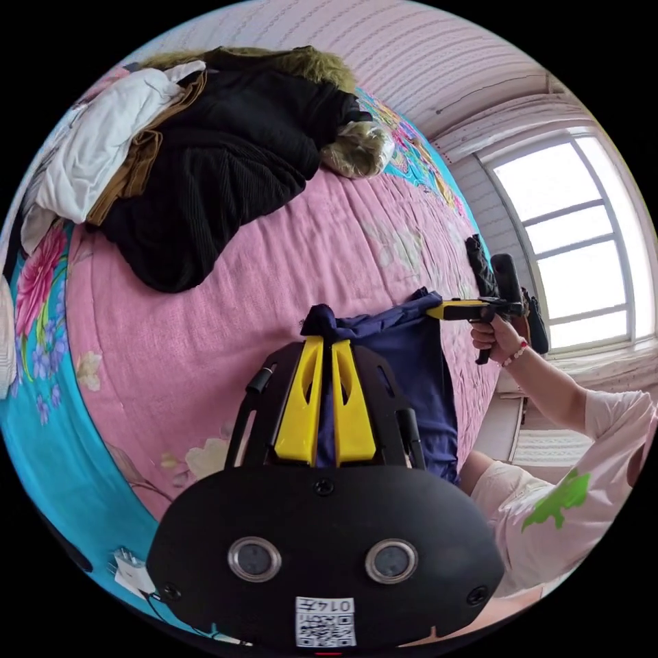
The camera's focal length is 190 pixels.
**Question:** Estimate the real-world distance between the spot at (221, 452) and the spot at (212, 242). No need to be exact.
**Answer:** about 7 in

**Question:** What's the distance from my viewpoint to the spot at (212, 242)? No need to be exact.
**Answer:** about 5 in

**Question:** Tell me the distance from the viewpoint to the spot at (236, 211). No need to be exact.
**Answer:** about 5 in

**Question:** What distance separates the spot at (284, 309) from the camera? No need to be exact.
**Answer:** about 7 in

